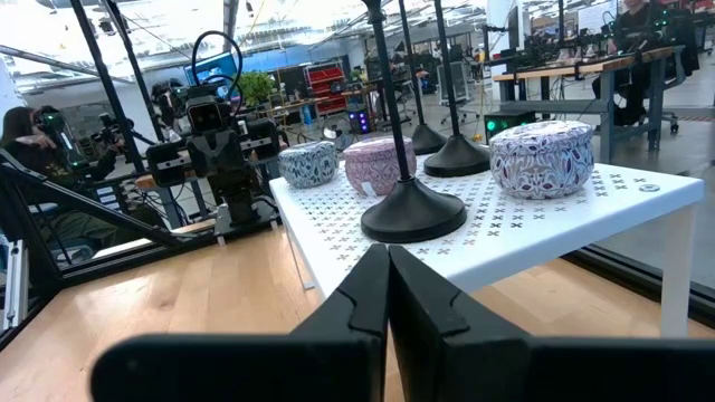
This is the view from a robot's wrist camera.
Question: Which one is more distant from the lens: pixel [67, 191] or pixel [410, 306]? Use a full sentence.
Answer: Of the pair pixel [67, 191] and pixel [410, 306], the one farther out is pixel [67, 191].

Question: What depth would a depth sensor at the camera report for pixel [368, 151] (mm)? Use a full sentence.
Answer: Looking through the camera, pixel [368, 151] is about 290mm away.

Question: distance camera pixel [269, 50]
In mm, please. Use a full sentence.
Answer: Pixel [269, 50] appears at a camera distance of 4709mm.

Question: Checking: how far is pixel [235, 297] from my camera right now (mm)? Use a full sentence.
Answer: Pixel [235, 297] is at a depth of 498mm.

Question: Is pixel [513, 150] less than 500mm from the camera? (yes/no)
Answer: Yes

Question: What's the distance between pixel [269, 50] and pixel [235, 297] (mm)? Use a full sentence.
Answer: As the crow flies, pixel [269, 50] to pixel [235, 297] is 4781mm.

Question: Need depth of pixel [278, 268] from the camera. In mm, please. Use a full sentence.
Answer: The distance from the camera to pixel [278, 268] comes out to 556mm.

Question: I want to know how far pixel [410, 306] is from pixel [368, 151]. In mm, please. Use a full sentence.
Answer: Pixel [410, 306] and pixel [368, 151] sit about 222mm from each other.

